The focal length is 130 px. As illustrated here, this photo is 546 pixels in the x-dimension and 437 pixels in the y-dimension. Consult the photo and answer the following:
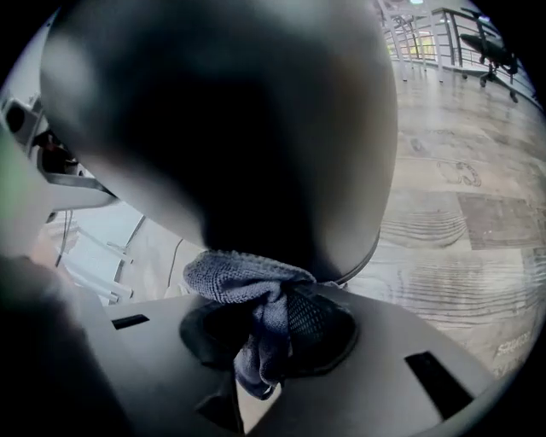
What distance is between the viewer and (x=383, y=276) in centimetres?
11.7

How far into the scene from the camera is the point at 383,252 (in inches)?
5.16

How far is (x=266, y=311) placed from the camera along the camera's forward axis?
3.41 inches

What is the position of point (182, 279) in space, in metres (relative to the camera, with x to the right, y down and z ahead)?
(-0.246, 0.173, 0.294)

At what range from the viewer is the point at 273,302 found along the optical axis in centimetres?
8.7

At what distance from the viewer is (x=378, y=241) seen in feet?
0.462

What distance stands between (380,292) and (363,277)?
0.028 m

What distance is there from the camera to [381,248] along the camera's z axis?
0.134 metres

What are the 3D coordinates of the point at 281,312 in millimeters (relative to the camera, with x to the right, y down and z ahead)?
(7, 74, 86)

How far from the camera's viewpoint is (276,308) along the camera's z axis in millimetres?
86

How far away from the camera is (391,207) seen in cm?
15.2

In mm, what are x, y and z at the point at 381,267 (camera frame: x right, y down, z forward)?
(135, 62, 123)

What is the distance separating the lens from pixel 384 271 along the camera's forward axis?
119 mm
